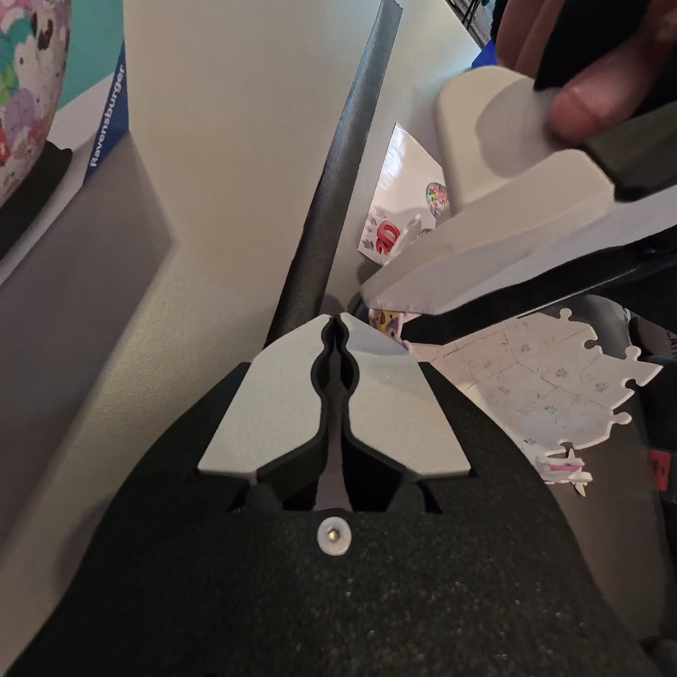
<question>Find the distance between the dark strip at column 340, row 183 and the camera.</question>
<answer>19 centimetres</answer>
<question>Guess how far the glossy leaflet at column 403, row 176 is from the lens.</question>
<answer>23 centimetres</answer>
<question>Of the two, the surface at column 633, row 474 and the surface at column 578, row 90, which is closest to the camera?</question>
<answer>The surface at column 578, row 90</answer>
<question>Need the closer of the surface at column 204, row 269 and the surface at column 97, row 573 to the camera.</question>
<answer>The surface at column 97, row 573</answer>
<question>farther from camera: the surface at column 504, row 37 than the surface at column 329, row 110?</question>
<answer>No</answer>
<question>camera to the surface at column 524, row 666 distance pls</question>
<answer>4 centimetres</answer>
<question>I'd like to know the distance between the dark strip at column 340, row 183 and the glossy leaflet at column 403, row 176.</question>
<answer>7 centimetres</answer>
